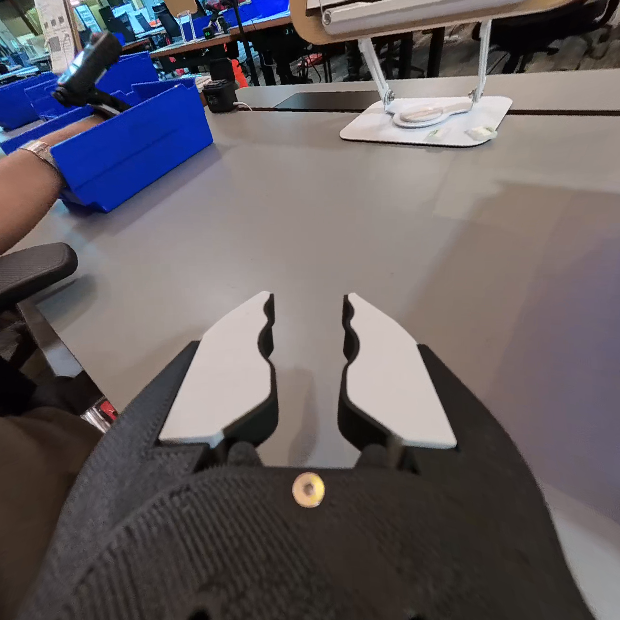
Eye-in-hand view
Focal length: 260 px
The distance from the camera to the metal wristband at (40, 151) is 35.7 cm.
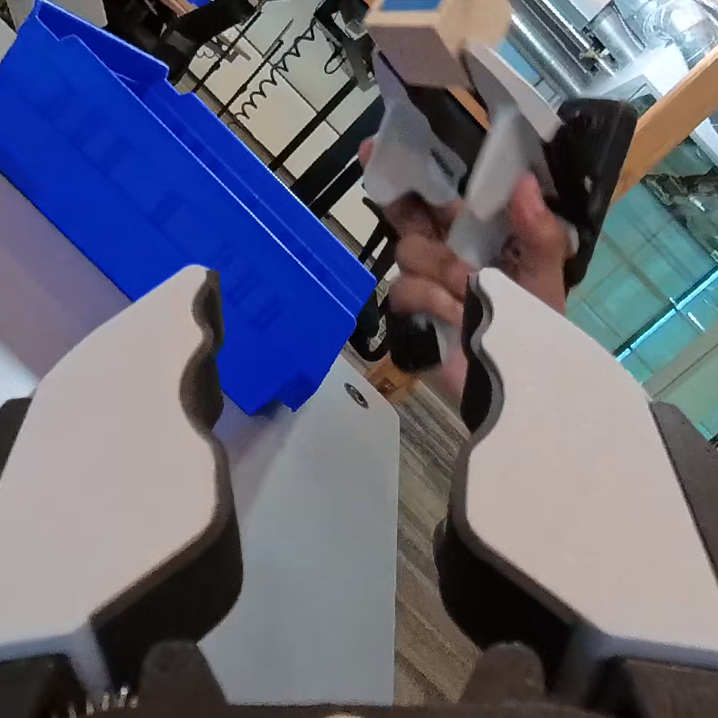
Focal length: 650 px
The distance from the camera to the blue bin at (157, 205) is 40.0 cm.
